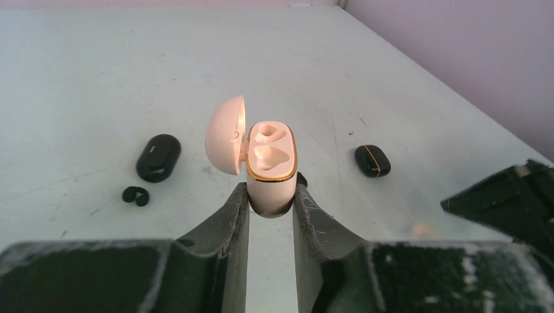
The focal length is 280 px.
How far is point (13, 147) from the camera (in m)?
0.305
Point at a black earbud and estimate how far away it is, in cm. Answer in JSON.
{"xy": [135, 193], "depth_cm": 29.5}
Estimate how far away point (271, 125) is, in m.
0.147
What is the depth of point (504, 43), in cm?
58.0
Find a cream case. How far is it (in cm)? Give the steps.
Location: (266, 151)
Edge pixels: (216, 108), (293, 193)
Size in pixels = √((293 - 216)² + (193 - 108)²) = 115 px
Actual size ≈ 5.2 cm
Distance = focal length × actual size / size in pixels = 280 × 5.2 / 115 = 12.7 cm
